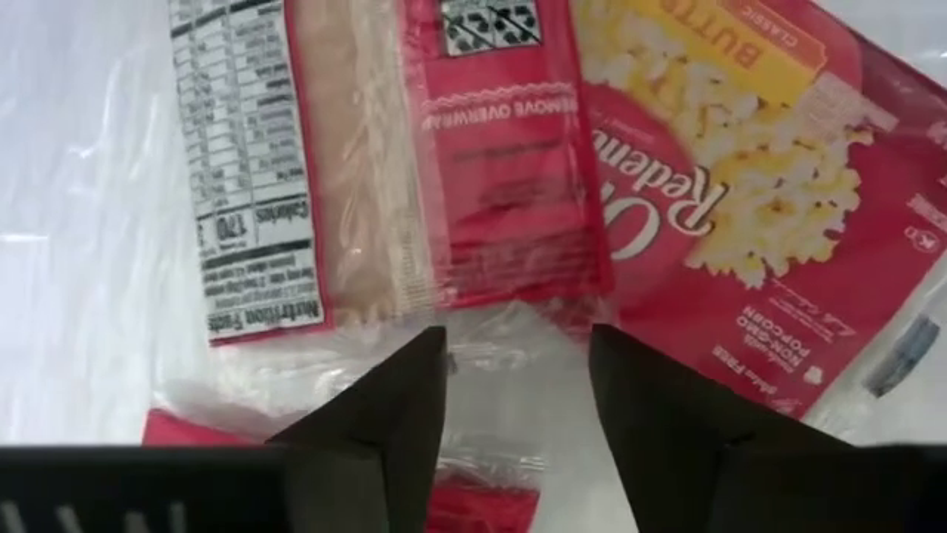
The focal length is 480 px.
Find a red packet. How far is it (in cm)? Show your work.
Position in the image: (511, 202)
Opposite edges: (417, 157), (587, 134)
Size in the image = √((587 - 417)² + (157 - 134)²) = 172 px
Physical size ≈ 4.1 cm
Distance = focal length · physical size / size in the image = 480 · 4.1 / 172 = 11.4 cm
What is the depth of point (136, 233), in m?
0.138
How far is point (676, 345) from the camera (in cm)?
11.5
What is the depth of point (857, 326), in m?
0.112
